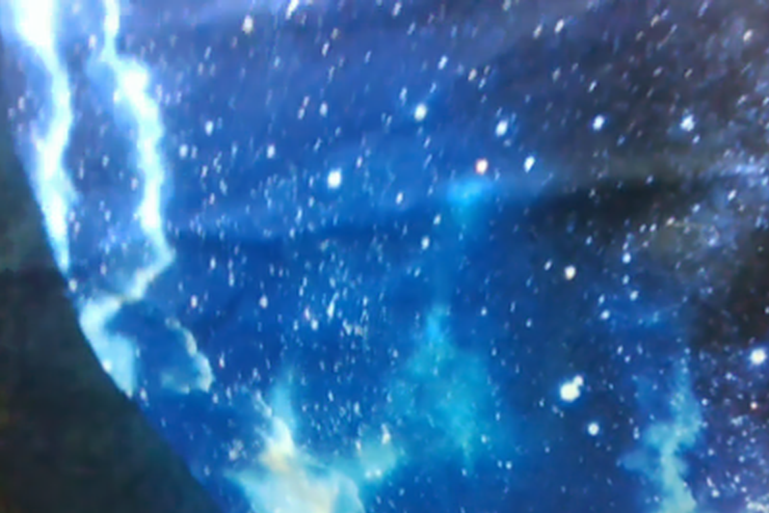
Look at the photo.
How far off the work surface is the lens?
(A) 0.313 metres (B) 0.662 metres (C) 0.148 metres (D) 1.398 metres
A
